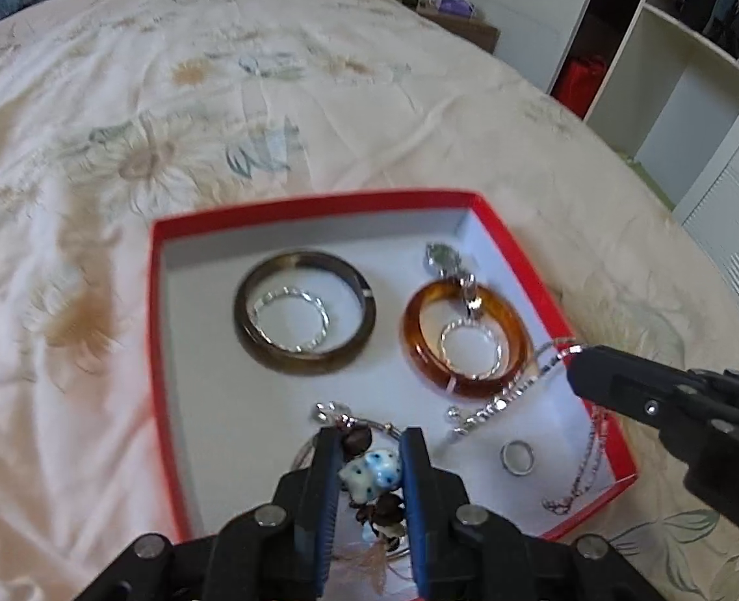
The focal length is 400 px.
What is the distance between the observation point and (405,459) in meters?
0.097

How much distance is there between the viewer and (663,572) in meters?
0.148

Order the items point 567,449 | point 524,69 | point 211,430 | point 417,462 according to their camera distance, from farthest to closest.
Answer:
point 524,69, point 567,449, point 211,430, point 417,462

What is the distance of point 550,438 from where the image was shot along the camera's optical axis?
0.648 ft

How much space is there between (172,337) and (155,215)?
0.330 ft

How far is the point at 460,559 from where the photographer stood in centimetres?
6.4

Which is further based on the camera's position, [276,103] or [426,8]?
[426,8]

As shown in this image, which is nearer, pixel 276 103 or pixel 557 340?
pixel 557 340

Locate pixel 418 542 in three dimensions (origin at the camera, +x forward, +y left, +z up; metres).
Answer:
(0.069, -0.010, -0.048)

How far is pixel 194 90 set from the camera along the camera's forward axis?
35.7cm

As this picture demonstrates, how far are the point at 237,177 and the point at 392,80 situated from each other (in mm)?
262

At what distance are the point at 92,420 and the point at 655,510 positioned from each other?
1.056 feet

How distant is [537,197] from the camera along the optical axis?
31.1 centimetres

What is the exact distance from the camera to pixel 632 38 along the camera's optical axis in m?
0.942

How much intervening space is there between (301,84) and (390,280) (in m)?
0.277

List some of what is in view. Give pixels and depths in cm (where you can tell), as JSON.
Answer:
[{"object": "beaded bracelet", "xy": [373, 471]}, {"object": "silver chain", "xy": [507, 400]}, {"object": "dark bangle", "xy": [306, 320]}, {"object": "nightstand", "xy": [454, 23], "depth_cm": 133.2}, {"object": "small ring", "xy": [519, 457]}, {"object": "red-rimmed box", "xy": [158, 313], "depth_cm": 17.3}]

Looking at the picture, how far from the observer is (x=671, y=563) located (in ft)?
0.498

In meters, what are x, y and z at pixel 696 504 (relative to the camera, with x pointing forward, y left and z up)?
(0.177, -0.226, -0.133)
